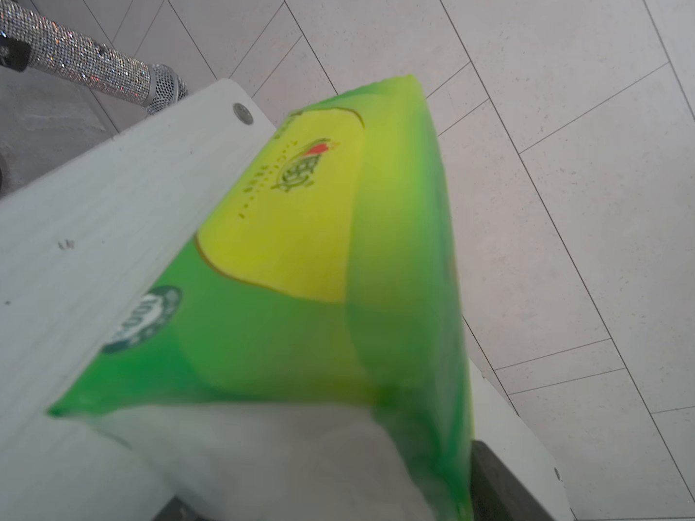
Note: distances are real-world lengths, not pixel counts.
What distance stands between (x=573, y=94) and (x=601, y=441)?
375 millimetres

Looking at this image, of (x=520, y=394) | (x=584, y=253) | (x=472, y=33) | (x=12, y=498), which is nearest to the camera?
(x=12, y=498)

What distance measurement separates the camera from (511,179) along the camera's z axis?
1.111ft

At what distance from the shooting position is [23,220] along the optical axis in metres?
0.09

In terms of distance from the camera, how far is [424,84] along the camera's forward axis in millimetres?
343

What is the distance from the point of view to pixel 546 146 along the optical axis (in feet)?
1.04

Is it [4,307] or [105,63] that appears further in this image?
[105,63]

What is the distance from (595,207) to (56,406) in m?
0.40

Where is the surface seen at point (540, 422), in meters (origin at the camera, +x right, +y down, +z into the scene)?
(0.251, 0.197, 0.416)

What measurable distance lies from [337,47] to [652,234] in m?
0.36

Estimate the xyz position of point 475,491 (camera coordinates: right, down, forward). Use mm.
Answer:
(32, 53, 79)

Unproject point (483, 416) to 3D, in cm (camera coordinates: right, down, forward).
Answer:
(11.7, 12.5, 27.5)

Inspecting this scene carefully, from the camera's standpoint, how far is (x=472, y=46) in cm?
31.6

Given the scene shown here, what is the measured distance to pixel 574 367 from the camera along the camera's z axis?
376 millimetres

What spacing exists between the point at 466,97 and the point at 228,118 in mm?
256

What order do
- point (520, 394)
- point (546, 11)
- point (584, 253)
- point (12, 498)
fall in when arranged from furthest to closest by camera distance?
point (520, 394) > point (584, 253) > point (546, 11) > point (12, 498)

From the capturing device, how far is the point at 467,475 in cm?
8.0

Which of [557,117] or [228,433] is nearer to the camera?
[228,433]

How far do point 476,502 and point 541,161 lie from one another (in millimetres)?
327

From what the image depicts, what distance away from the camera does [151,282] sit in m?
0.11

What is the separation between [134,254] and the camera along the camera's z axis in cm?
10.8

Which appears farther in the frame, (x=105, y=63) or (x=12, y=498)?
(x=105, y=63)

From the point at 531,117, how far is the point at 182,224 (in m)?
0.33
